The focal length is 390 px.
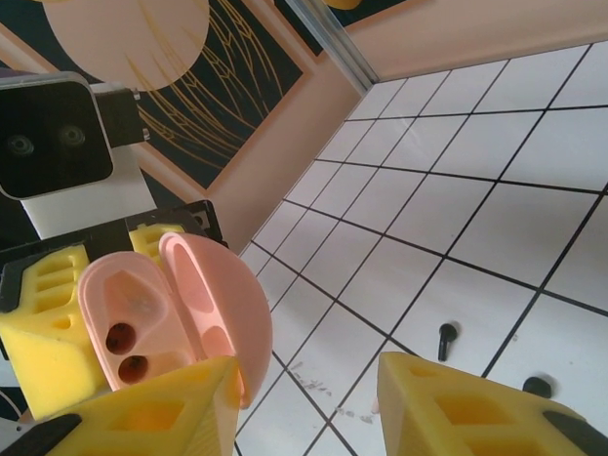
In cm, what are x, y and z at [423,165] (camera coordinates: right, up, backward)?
(15.7, 8.2, -51.1)

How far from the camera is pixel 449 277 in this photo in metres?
0.38

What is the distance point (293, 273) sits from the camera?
0.57 meters

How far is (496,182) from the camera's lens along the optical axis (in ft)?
1.34

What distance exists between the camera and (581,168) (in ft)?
1.15

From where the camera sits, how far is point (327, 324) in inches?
17.79

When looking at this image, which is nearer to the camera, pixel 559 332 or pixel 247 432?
pixel 559 332

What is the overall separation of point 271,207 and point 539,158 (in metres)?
0.49

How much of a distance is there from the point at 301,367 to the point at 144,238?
0.34 metres

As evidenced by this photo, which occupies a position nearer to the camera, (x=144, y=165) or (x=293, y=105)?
(x=144, y=165)

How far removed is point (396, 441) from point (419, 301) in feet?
1.06

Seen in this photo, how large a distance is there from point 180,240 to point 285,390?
37.9 centimetres

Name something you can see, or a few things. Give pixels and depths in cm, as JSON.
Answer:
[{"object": "black earbud", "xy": [446, 339], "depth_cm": 33.0}, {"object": "pink charging case", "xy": [136, 320], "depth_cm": 9.6}]

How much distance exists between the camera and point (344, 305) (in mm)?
454

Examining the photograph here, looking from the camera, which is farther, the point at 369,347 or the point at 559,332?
the point at 369,347

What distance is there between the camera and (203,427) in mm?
63

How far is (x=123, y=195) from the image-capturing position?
179 millimetres

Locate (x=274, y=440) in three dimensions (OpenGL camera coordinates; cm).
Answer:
(-3.1, -22.3, -40.0)
